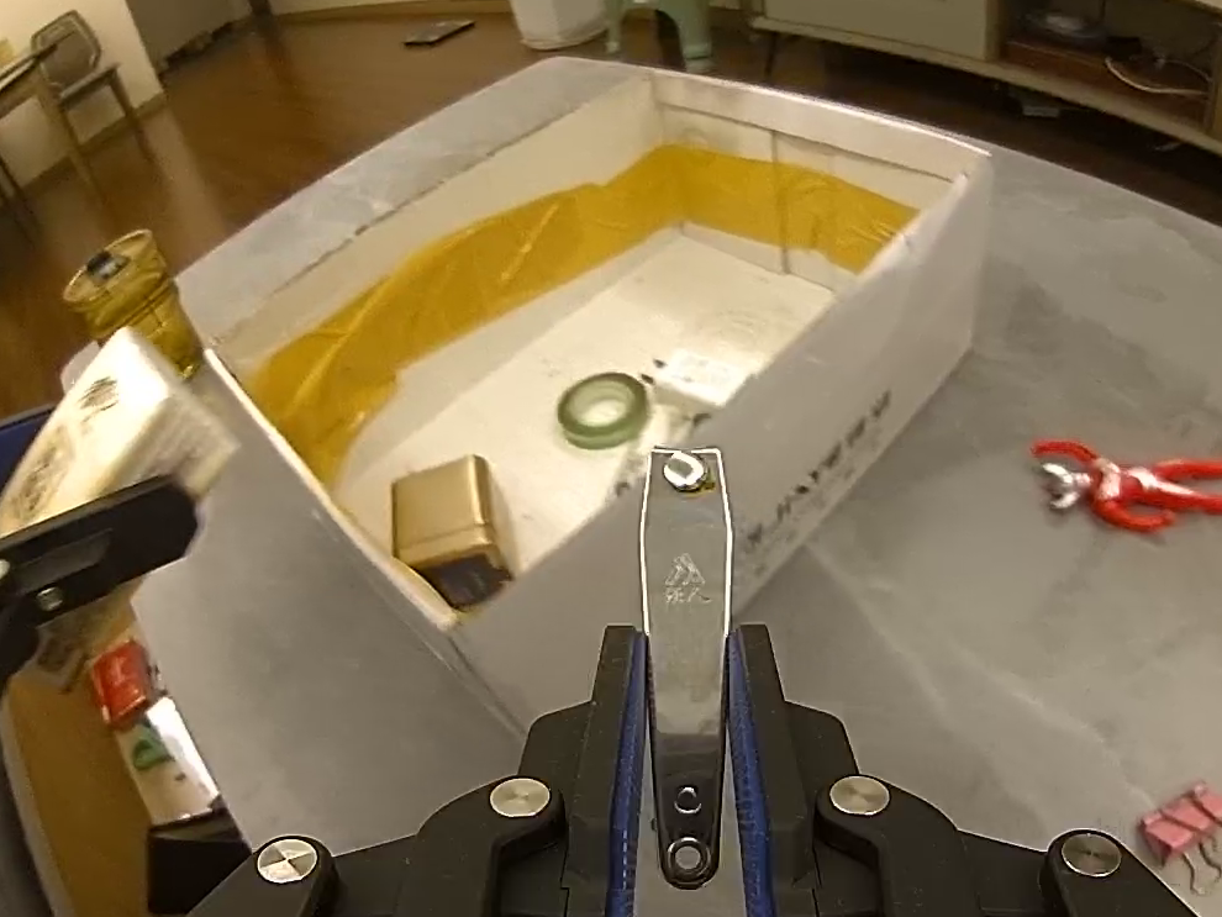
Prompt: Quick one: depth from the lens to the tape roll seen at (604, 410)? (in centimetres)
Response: That's 40.4 centimetres.

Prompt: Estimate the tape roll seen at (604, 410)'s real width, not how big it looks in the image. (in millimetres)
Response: Probably around 49 millimetres.

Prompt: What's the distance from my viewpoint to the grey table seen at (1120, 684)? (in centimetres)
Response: Roughly 25.9 centimetres from the viewpoint.

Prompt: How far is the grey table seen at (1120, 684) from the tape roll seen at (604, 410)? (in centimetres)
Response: I'd say 28.6 centimetres.

